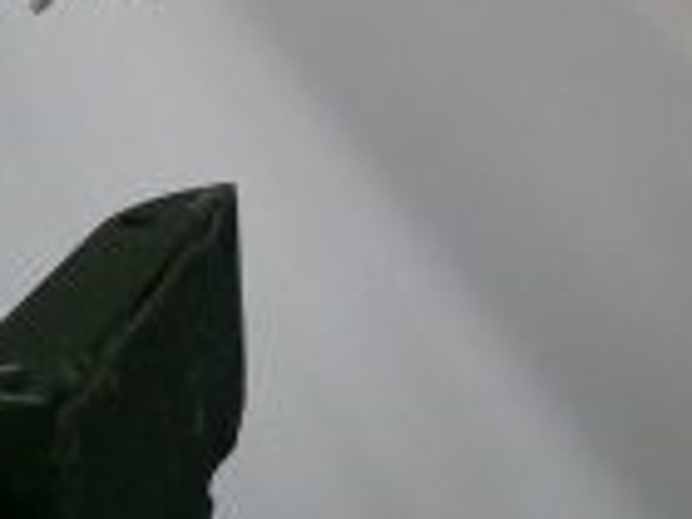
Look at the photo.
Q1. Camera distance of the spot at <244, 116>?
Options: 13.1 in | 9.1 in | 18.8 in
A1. 9.1 in

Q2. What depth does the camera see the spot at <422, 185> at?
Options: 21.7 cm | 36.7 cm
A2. 21.7 cm

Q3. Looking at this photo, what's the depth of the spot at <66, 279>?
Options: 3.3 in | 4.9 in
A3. 3.3 in

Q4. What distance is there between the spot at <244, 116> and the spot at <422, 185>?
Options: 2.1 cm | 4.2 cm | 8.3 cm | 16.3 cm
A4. 4.2 cm

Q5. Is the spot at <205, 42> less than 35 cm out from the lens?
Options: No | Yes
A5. Yes

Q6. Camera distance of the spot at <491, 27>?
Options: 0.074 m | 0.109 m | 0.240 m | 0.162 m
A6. 0.240 m

